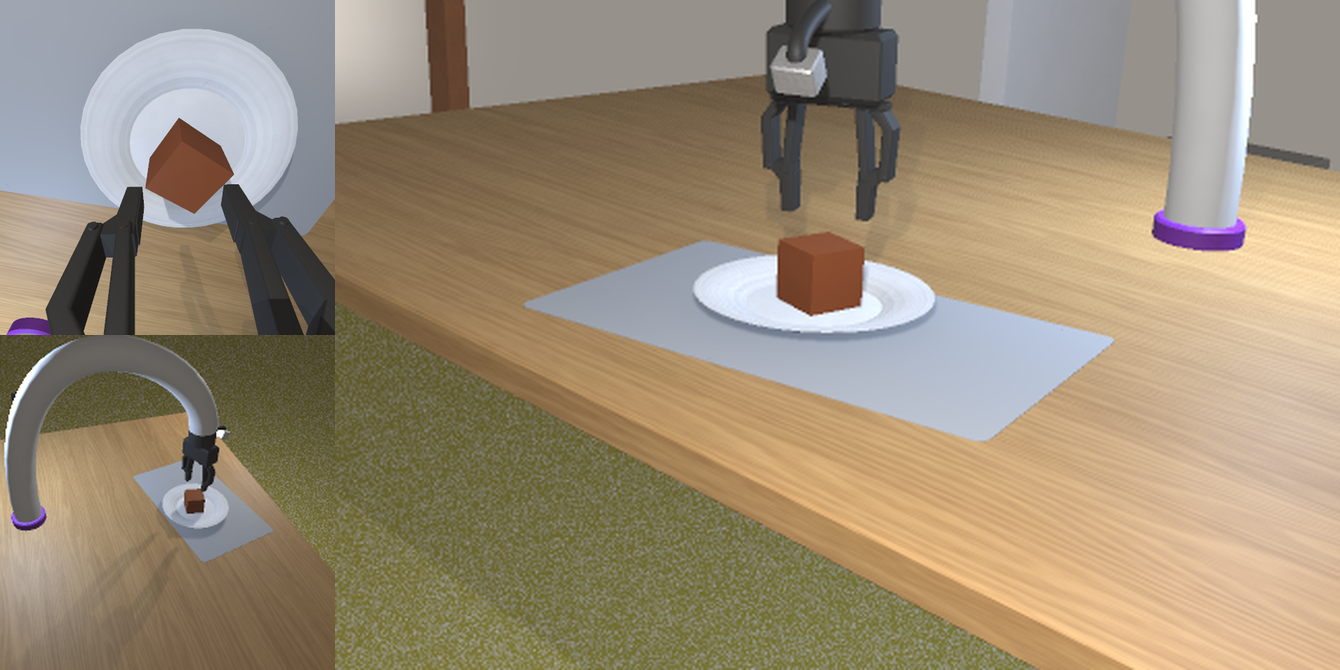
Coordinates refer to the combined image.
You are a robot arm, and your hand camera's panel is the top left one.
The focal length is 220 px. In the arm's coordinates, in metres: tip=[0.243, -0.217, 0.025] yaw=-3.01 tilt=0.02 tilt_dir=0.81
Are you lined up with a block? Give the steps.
Block: at (187, 167)
Going straight down, the gripper lands at: (180, 173)
Gap right in the image ≈ 0.005 m
Gap up in the image ≈ 0.004 m
Image right, in the arm's axes = (cos(yaw), sin(yaw)) = (cos(-3.01), sin(-3.01)) = (-0.991, -0.131)
Image up, in the arm's axes = (-sin(yaw), cos(yaw)) = (0.131, -0.991)
Move = gap right × image right + gap up × image up = 0.005 × (-0.991, -0.131) + 0.004 × (0.131, -0.991) = (-0.004, -0.005) m
Target = tip + move = (0.243, -0.217) + (-0.004, -0.005) = (0.239, -0.222) m
Length of the move = √((-0.004)² + (-0.005)²) = 0.006 m
Lined up (within 0.02 m)? 0.006 < 0.02, so yes
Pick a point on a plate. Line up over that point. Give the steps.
Plate: at (202, 97)
Going straight down, the gripper lands at: (180, 173)
Gap right in the image ≈ 0.020 m
Gap up in the image ≈ 0.044 m
Image right, in the arm's axes = (cos(yaw), sin(yaw)) = (cos(-3.01), sin(-3.01)) = (-0.991, -0.131)
Image up, in the arm's axes = (-sin(yaw), cos(yaw)) = (0.131, -0.991)
Move = gap right × image right + gap up × image up = 0.020 × (-0.991, -0.131) + 0.044 × (0.131, -0.991) = (-0.014, -0.046) m
Target = tip + move = (0.243, -0.217) + (-0.014, -0.046) = (0.229, -0.263) m
Length of the move = √((-0.014)² + (-0.046)²) = 0.048 m
Lined up to begin with (within 0.02 m)? 0.048 ≥ 0.02, so no
